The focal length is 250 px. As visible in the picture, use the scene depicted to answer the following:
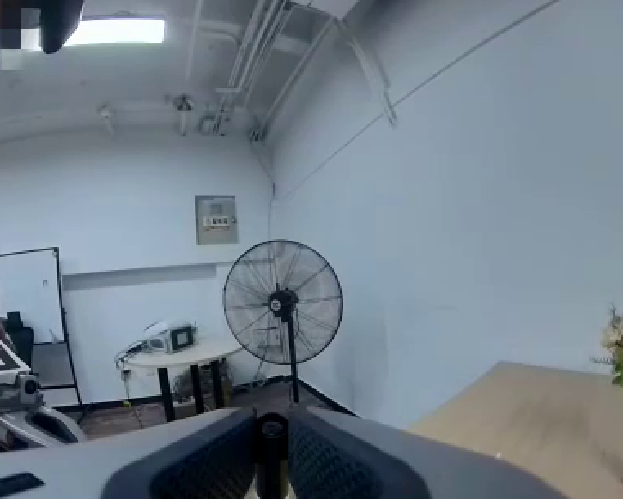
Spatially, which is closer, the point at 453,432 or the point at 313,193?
the point at 453,432

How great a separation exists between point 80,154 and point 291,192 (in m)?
2.46

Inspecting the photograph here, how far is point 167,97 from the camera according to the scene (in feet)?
7.16

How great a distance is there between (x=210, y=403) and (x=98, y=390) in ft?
4.23

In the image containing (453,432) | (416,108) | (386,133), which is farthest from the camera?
(386,133)

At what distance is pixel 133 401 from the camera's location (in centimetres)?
191.6

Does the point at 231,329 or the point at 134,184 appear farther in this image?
the point at 134,184

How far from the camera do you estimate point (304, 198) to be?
94.35 inches

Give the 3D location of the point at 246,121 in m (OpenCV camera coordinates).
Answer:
(-0.755, -1.582, 2.830)

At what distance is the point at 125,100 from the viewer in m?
2.00

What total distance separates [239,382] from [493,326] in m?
2.51

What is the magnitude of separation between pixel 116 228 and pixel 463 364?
3078 mm

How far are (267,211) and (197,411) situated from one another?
2.35 metres

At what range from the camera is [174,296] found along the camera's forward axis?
234.3cm

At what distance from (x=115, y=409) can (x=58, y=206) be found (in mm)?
2296

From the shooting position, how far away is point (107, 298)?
6.527 feet

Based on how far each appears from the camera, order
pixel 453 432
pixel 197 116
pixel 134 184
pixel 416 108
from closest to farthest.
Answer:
pixel 453 432 < pixel 416 108 < pixel 134 184 < pixel 197 116

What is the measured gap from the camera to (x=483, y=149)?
100.0 centimetres

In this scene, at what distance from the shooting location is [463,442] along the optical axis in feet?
1.46

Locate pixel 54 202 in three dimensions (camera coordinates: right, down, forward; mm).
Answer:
(-2687, -620, 1809)

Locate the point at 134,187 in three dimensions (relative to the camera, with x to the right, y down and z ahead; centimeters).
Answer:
(-189.2, -74.0, 227.6)

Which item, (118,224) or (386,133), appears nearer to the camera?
(386,133)

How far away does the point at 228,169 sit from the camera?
9.342 ft
